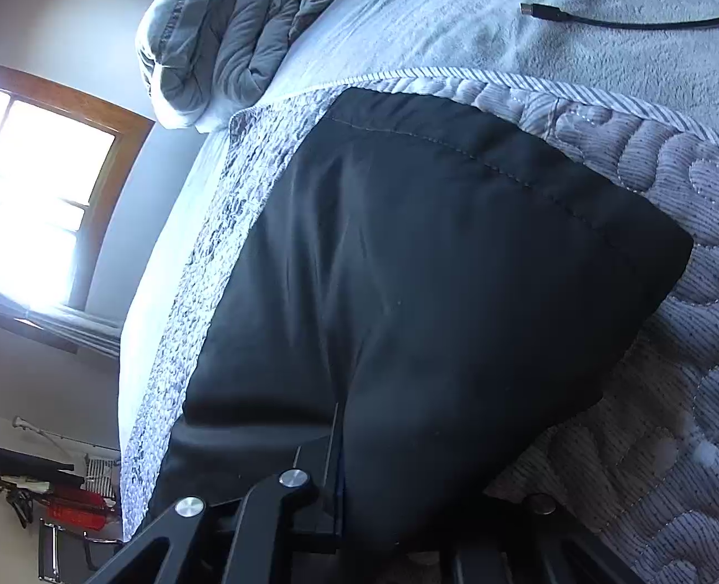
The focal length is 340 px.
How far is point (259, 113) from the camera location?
0.553m

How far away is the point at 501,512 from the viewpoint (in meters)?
0.060

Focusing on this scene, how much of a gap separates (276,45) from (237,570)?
3.195 ft

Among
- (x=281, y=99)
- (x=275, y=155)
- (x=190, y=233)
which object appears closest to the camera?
(x=275, y=155)

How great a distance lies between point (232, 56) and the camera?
0.685 metres

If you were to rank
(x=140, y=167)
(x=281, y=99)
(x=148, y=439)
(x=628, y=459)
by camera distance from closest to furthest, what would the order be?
(x=628, y=459), (x=281, y=99), (x=148, y=439), (x=140, y=167)

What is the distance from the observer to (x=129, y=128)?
1.552 m

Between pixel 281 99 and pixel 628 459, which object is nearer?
pixel 628 459

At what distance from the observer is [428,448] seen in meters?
0.071

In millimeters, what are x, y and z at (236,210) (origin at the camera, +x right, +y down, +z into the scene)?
(-169, -116, 440)

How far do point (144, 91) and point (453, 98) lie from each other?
2.190 metres

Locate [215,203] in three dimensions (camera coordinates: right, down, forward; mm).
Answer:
(-285, -181, 622)

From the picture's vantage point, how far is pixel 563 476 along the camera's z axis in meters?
0.081

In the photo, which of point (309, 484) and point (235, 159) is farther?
point (235, 159)

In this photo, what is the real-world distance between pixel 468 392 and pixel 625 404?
0.188 ft

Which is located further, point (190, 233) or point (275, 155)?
point (190, 233)

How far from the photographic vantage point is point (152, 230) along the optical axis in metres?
1.853

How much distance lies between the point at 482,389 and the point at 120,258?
7.802 feet

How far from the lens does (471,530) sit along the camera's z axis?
0.056m

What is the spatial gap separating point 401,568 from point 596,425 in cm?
9.7

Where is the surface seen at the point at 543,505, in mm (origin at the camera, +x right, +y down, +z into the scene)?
(41, 46, 56)

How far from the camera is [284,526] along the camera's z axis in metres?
0.056

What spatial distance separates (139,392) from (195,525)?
1.046m
